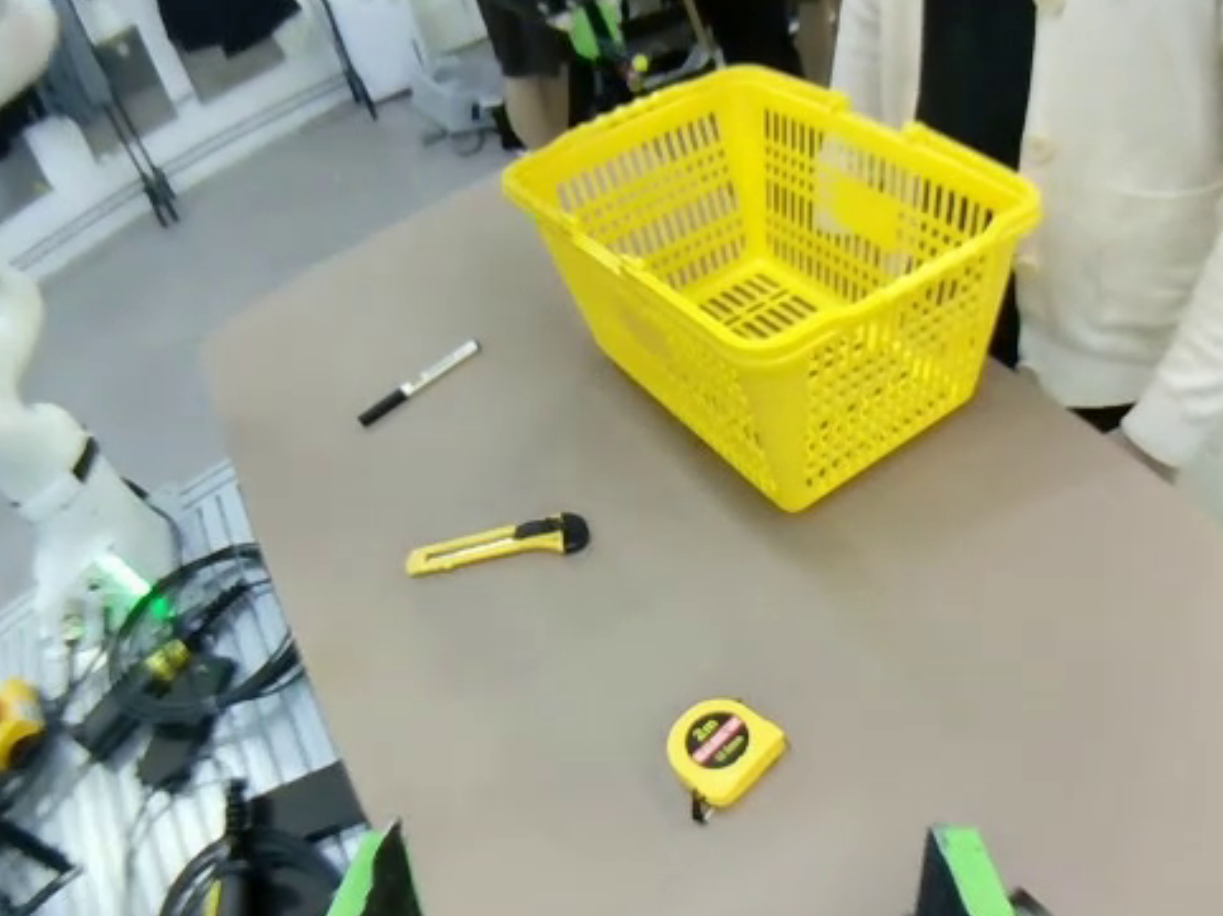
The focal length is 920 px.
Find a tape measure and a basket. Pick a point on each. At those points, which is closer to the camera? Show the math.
Tape measure: pixel (721, 742), depth ≈ 53.4 cm
Basket: pixel (790, 265), depth ≈ 81.9 cm
Comparison: 53.4 < 81.9
Answer: tape measure
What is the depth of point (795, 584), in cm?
62.2
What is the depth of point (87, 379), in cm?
280.5
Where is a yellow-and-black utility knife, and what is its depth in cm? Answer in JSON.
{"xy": [564, 531], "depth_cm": 67.8}
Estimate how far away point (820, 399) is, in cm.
55.0
